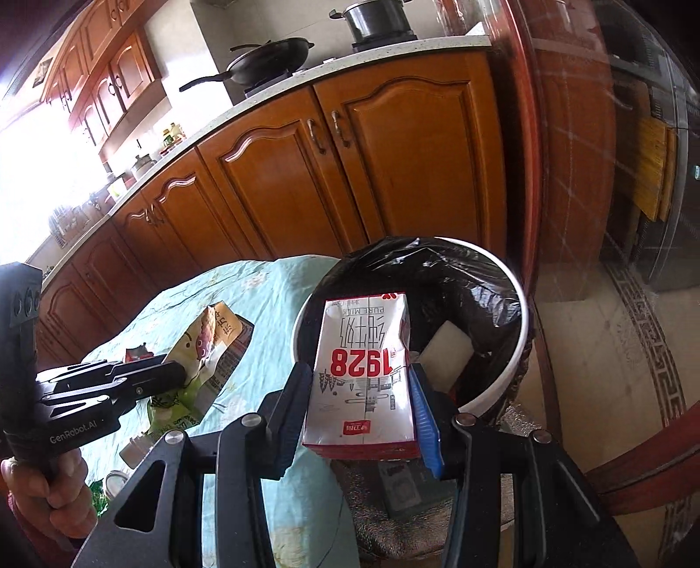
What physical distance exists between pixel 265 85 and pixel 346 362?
102.5 cm

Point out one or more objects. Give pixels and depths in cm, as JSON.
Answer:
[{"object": "pouch", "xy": [205, 344], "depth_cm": 15.6}]

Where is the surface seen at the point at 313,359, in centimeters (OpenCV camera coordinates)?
(-3.7, 5.2, 22.9)

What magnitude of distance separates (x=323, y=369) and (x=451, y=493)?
0.325 metres

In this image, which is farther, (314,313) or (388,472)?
(388,472)

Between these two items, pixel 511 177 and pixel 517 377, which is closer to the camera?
pixel 517 377

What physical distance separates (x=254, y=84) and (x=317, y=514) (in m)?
1.150

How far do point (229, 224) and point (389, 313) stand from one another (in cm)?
99.0

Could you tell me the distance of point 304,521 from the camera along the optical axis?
14.1 centimetres

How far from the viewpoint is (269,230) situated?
36.30 inches

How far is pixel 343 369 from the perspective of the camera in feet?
0.393

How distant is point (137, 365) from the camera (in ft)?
0.447

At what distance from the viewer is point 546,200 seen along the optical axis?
489mm

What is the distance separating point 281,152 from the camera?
69.4cm

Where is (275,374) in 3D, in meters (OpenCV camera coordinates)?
(-0.079, 0.073, 0.251)

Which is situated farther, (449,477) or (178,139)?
(178,139)

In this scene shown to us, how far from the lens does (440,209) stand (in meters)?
0.748

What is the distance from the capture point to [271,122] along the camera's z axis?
0.623 metres
